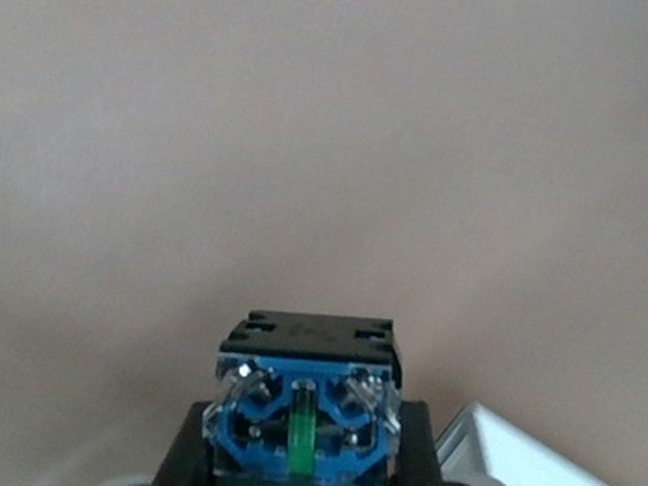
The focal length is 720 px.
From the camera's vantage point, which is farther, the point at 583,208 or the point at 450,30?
the point at 583,208

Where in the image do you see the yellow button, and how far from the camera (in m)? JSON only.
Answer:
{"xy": [303, 444], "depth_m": 0.143}

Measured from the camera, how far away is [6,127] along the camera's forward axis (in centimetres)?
45.1

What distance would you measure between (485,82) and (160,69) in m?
0.20

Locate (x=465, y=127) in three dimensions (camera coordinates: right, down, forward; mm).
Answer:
(86, -71, 430)

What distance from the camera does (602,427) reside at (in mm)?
490

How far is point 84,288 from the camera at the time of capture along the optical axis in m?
0.48

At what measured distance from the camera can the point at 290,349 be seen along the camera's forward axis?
148 millimetres

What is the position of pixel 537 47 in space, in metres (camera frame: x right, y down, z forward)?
(0.127, -0.116, 0.411)

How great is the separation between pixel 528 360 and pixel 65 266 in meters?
0.31

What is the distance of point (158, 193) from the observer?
0.46 m

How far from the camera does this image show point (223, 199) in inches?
18.01

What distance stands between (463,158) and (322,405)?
0.32m

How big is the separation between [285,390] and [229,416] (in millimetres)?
12

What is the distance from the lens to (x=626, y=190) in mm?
435

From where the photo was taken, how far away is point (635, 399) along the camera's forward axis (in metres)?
0.48

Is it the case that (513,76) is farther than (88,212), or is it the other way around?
(88,212)

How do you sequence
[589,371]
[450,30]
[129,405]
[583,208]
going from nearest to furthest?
[450,30] → [583,208] → [589,371] → [129,405]
